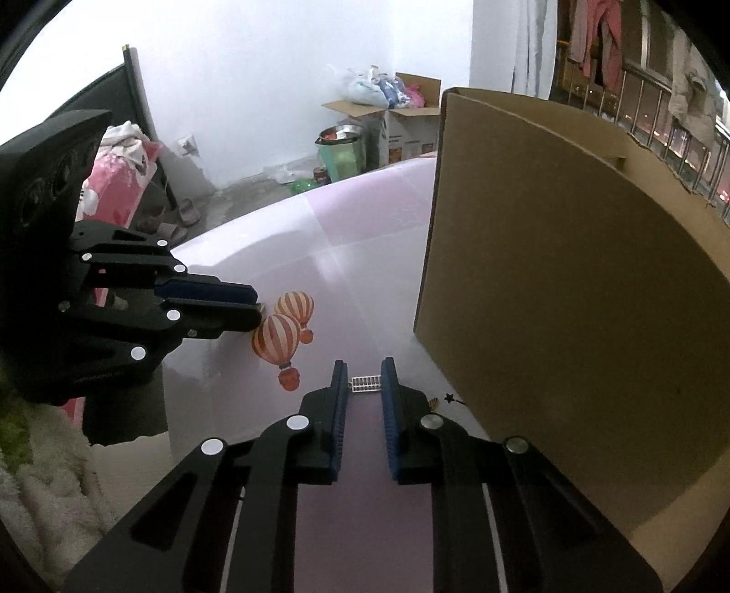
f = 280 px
Question: Is point column 311, row 107 or point column 467, row 81 the nearer one?
Answer: Point column 467, row 81

Question: Depth reading at point column 276, row 102?
Answer: 107.3 cm

Question: Looking at this photo, would you say point column 342, row 529 is nearer to the camera than point column 316, row 85? Write 1 for yes and 0 for no.
Answer: 1

